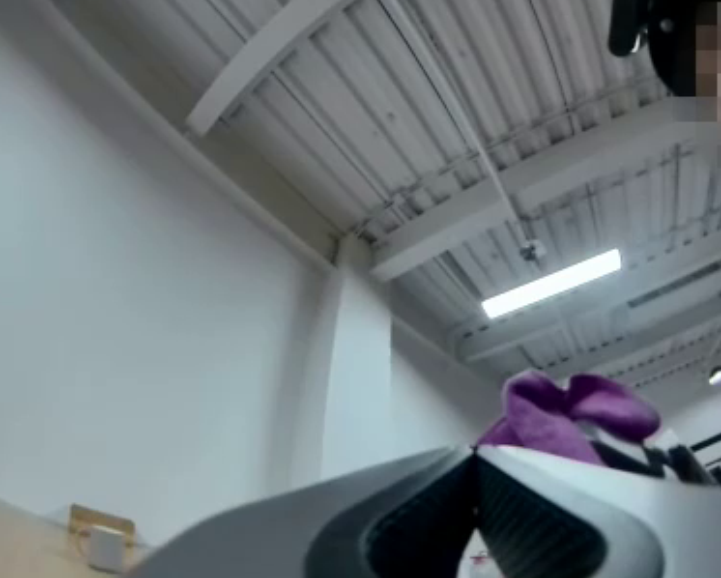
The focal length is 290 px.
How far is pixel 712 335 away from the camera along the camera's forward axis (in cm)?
225.1

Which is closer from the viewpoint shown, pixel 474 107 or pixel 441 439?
pixel 474 107

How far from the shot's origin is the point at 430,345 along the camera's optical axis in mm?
2762

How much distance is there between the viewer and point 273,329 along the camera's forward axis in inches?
66.25

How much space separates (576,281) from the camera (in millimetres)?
1674

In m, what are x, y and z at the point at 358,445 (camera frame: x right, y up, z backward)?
(-0.046, -0.806, -1.424)

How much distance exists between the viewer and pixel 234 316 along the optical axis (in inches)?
60.76

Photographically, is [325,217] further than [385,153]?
Yes

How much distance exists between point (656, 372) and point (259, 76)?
5836 mm

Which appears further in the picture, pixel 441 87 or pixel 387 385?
pixel 387 385

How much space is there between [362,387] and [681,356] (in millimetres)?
4855

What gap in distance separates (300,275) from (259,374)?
2.395 feet

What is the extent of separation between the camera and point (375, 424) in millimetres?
1589

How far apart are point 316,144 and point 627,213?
2485 mm

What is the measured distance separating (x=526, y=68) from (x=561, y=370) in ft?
12.352

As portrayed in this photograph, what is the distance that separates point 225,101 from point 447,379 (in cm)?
290.4

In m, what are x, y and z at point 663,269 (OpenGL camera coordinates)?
(2.960, 0.254, -1.861)

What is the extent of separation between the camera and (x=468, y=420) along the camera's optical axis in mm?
2808

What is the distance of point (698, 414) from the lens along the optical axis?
7.094 ft

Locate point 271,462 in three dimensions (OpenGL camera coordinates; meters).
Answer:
(-0.469, -0.813, -1.315)

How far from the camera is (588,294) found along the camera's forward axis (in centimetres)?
242.4
